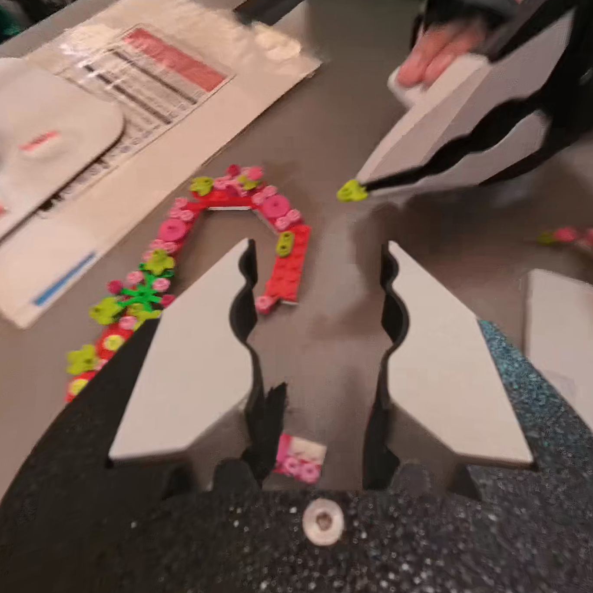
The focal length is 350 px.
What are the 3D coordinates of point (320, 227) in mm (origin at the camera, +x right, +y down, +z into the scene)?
(16, -44, 219)

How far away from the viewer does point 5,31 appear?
1.38 meters

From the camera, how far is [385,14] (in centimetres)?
30.3

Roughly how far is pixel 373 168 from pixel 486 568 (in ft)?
0.44

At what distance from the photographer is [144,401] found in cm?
7.4

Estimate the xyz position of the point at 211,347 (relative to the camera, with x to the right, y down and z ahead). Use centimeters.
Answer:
(-2.0, 1.2, 8.6)

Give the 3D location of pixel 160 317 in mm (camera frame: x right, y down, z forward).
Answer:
(-35, 5, 96)

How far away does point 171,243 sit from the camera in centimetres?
21.1

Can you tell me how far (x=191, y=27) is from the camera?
0.31 metres

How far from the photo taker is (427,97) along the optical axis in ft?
0.45

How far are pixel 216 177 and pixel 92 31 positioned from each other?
0.717 feet

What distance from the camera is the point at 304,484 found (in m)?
0.17

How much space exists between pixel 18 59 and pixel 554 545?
44.5 cm

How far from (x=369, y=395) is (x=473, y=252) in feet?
0.35

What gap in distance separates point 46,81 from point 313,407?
0.33m

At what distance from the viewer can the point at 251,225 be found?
0.734 feet

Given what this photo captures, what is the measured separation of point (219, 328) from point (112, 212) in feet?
0.61

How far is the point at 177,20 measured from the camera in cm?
31.6
